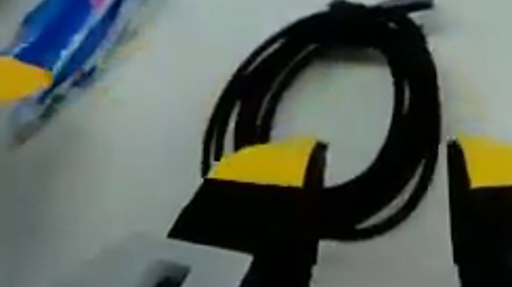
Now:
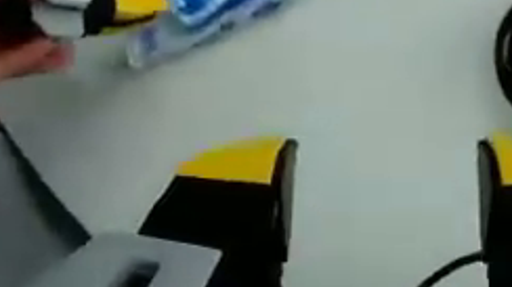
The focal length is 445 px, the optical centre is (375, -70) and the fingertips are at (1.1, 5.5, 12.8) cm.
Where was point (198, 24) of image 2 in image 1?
[42, 96]
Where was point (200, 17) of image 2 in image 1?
[44, 90]
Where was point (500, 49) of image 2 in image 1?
[221, 121]
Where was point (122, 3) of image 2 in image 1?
out of view
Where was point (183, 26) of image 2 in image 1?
[35, 99]
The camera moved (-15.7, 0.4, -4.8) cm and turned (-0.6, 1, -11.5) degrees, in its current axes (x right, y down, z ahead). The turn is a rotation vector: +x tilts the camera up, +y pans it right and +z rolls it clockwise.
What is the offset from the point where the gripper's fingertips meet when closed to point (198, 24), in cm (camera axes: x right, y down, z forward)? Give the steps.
In image 1: (42, 96)
Lens distortion: too large to triangulate
Estimated depth ≈ 30.2 cm
Right of the camera ≈ -13.0 cm
Down from the camera ≈ 6.9 cm
From the fingertips = (right, down, depth) - fingertips = (-13.0, 6.9, 30.2) - (1.1, 5.5, 12.8) = (-14.1, 1.4, 17.4) cm
Would closing now pinch that exact spot? no
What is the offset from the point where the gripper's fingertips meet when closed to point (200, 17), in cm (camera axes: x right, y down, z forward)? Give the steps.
In image 1: (44, 90)
Lens distortion: too large to triangulate
Estimated depth ≈ 30.3 cm
Right of the camera ≈ -12.8 cm
Down from the camera ≈ 6.4 cm
From the fingertips = (right, down, depth) - fingertips = (-12.8, 6.4, 30.3) - (1.1, 5.5, 12.8) = (-13.9, 0.9, 17.5) cm
Would closing now pinch that exact spot? no
